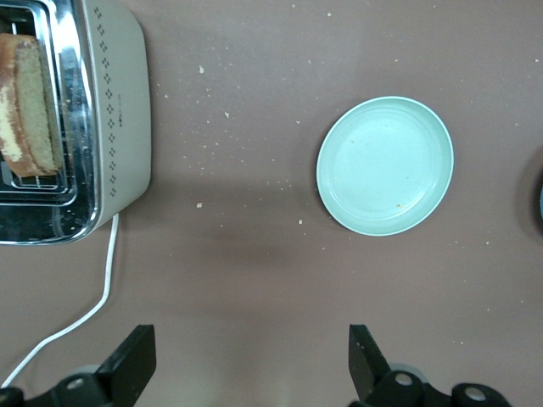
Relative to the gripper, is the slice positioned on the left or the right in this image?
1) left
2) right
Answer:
1
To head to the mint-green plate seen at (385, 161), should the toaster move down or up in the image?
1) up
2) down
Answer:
2
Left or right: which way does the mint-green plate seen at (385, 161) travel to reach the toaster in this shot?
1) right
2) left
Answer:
2
